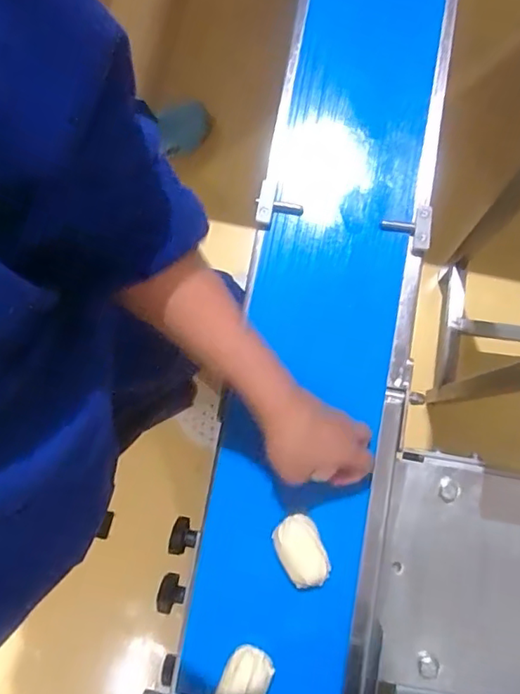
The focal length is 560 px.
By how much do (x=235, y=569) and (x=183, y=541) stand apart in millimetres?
76

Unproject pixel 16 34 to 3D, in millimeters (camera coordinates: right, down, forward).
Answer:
(-106, -137, 247)

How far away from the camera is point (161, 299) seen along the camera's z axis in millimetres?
390

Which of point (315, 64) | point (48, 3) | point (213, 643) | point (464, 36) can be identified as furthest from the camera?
point (464, 36)

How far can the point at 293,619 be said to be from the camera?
55.5 cm

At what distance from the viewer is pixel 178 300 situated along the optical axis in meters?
0.39

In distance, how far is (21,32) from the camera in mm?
247

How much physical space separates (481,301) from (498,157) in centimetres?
34.3

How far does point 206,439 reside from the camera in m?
1.28

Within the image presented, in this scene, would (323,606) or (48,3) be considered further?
(323,606)

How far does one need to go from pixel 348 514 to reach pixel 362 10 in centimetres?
73.9

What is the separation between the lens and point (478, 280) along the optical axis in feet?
4.21

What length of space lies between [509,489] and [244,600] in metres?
0.28

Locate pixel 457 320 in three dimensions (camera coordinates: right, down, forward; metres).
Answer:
(0.415, -0.056, 1.146)

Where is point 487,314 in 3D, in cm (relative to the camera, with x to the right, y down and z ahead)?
(53.1, -7.6, 126.6)

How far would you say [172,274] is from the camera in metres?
0.38

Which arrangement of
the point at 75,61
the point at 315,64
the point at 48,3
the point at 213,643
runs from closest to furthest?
the point at 48,3
the point at 75,61
the point at 213,643
the point at 315,64

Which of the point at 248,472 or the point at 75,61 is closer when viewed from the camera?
the point at 75,61

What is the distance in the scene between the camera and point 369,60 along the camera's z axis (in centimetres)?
91.5

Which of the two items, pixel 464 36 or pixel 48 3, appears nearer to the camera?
pixel 48 3

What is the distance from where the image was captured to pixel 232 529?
1.889 ft

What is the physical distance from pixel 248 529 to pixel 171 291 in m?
0.29

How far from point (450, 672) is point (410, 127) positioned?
81.7 centimetres
